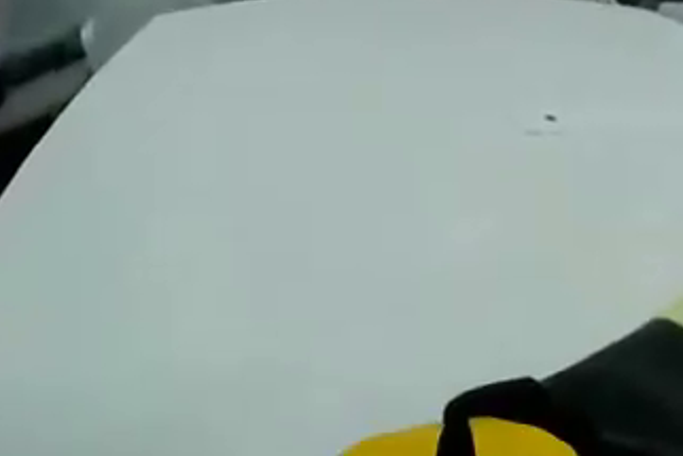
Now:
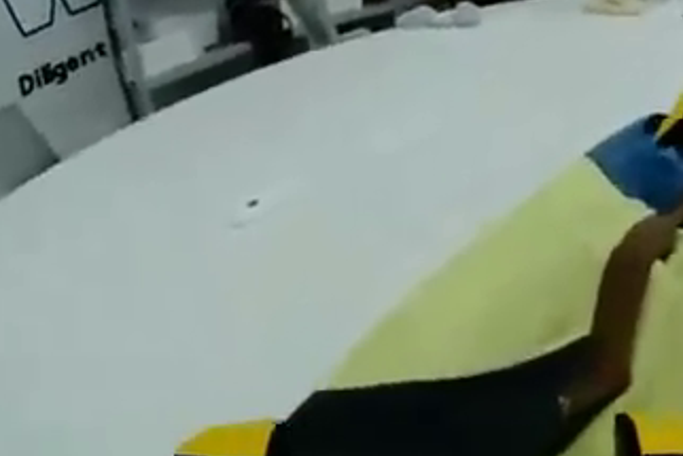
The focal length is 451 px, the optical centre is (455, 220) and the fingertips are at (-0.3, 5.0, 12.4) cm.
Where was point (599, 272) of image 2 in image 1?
out of view
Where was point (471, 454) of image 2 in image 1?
out of view
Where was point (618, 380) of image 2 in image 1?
out of view
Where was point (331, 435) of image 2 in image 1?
[678, 362]
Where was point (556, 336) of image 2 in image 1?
out of view
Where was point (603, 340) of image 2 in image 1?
out of view
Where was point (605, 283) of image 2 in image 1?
out of view
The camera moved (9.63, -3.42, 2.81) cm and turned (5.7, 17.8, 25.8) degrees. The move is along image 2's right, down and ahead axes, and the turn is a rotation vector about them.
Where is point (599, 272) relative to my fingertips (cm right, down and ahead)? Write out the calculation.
In image 1: out of view, so can't triangulate
Depth ≈ 17.8 cm
Right of the camera ≈ 5.9 cm
Down from the camera ≈ 2.1 cm
From the fingertips = (right, down, depth) − fingertips = (5.9, 2.1, 17.8) − (-0.3, 5.0, 12.4) = (6.2, -2.9, 5.4) cm
Between the fingers? no
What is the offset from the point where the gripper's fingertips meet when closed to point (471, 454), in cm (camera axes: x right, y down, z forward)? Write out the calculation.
In image 1: out of view, so can't triangulate
Depth ≈ 13.2 cm
Right of the camera ≈ 0.5 cm
Down from the camera ≈ 7.6 cm
From the fingertips = (right, down, depth) − fingertips = (0.5, 7.6, 13.2) − (-0.3, 5.0, 12.4) = (0.8, 2.6, 0.8) cm
Between the fingers? no
